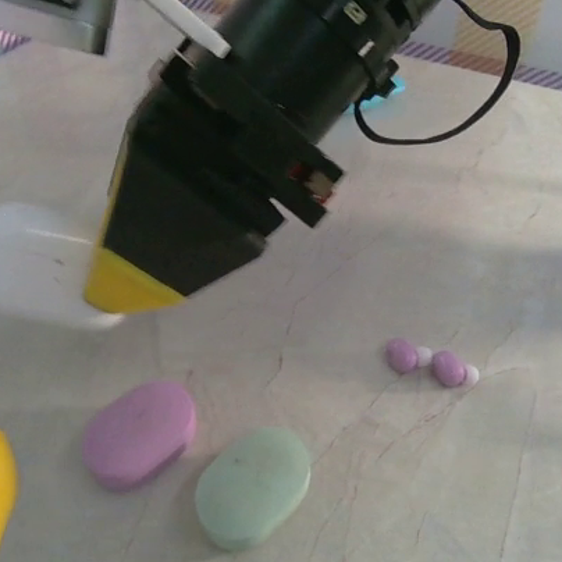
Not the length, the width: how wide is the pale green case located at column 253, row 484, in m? 0.042 metres
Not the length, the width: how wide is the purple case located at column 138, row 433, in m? 0.058 metres
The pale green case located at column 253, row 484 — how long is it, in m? 0.060 metres
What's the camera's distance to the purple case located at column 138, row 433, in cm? 26.9 centimetres
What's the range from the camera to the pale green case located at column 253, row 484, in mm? 251 millimetres
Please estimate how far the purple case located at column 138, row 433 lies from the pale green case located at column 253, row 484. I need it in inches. 2.5 inches
